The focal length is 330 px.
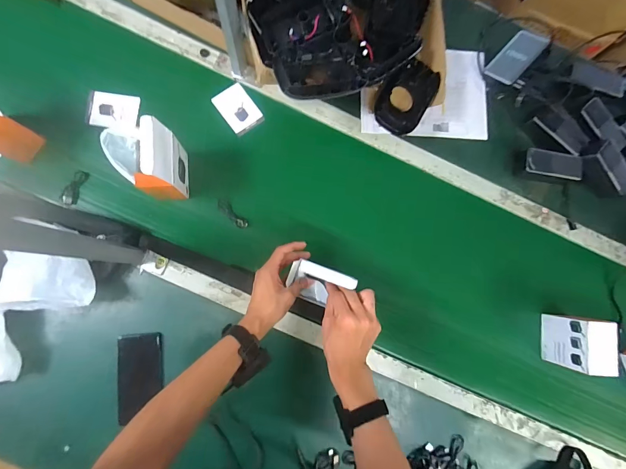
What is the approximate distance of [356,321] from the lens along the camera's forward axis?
0.481m

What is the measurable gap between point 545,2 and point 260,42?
136.7 cm

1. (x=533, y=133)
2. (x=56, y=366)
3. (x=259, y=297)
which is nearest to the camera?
(x=259, y=297)

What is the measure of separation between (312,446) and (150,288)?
0.435 meters

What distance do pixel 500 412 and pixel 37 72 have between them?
1.229m

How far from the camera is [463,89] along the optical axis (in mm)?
765

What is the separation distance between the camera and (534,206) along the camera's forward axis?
0.749 m

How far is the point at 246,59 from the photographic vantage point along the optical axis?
0.689 metres

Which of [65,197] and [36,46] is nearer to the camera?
[65,197]

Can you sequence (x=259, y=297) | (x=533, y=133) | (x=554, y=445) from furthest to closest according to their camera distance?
(x=533, y=133) > (x=554, y=445) > (x=259, y=297)

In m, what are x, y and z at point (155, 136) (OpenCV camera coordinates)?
(-0.250, -0.155, 0.527)

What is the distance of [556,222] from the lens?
759 mm

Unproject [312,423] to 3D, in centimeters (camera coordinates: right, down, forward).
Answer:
(-0.1, 36.8, 64.9)

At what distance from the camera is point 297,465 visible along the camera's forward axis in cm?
62.9

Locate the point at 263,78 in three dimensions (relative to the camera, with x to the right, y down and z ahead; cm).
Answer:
(-8.8, -28.0, 59.9)

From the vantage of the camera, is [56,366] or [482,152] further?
[482,152]

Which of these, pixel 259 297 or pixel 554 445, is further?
pixel 554 445

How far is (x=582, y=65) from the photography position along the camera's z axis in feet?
2.863

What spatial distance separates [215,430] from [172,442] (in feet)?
0.838

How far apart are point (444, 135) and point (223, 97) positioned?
0.498 meters

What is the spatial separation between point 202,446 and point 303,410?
192mm

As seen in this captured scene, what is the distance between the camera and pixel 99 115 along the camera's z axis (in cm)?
67.7

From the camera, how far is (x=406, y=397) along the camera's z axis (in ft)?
2.199
